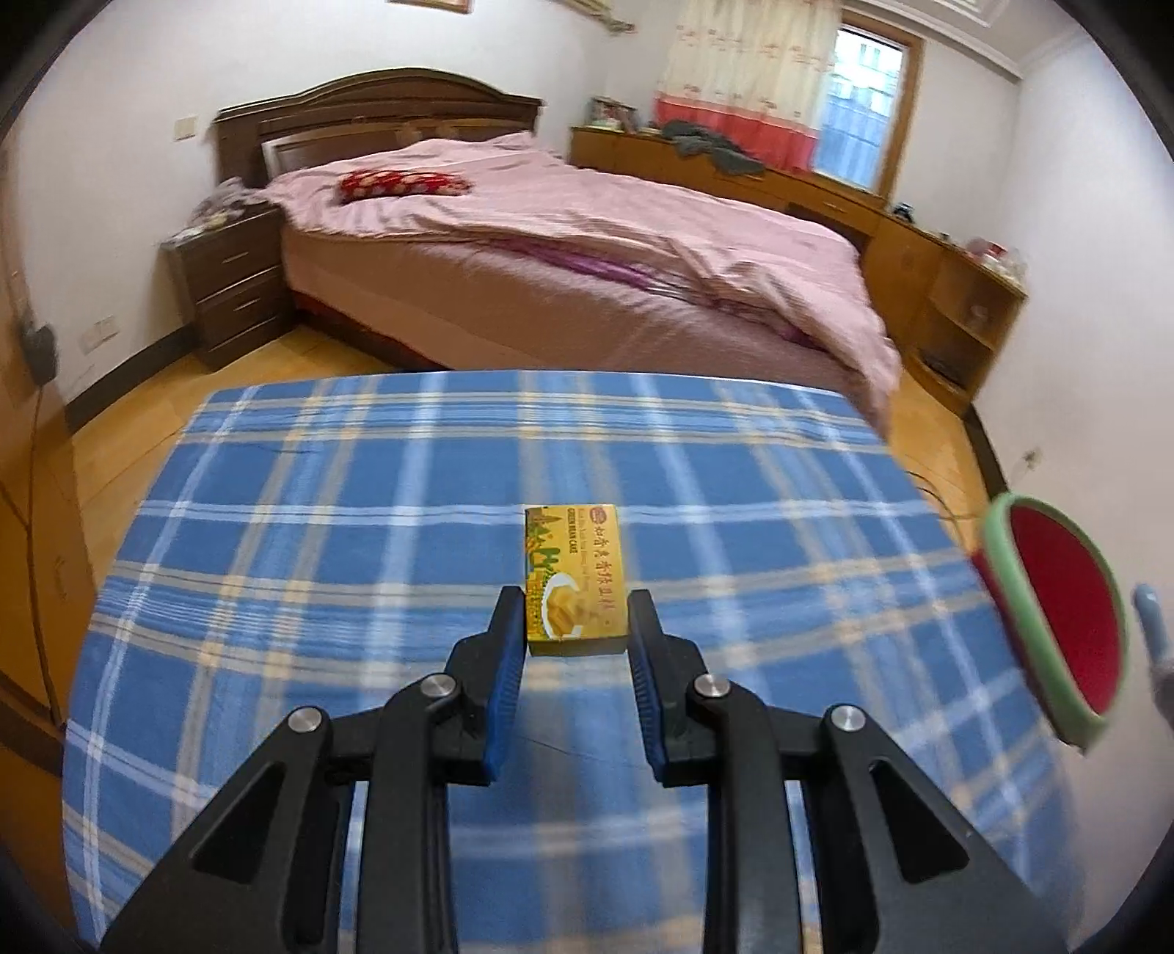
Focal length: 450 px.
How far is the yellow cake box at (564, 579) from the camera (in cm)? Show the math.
Real size ≈ 2.6 cm
Opposite edges: (526, 581), (626, 578)
Size in the image = sqrt((626 - 526)^2 + (581 - 578)^2) = 100 px
Distance from the camera = focal length * real size / size in the image = 450 * 2.6 / 100 = 11.7 cm
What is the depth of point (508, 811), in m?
0.13
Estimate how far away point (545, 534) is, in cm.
12.4
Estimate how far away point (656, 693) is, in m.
0.08
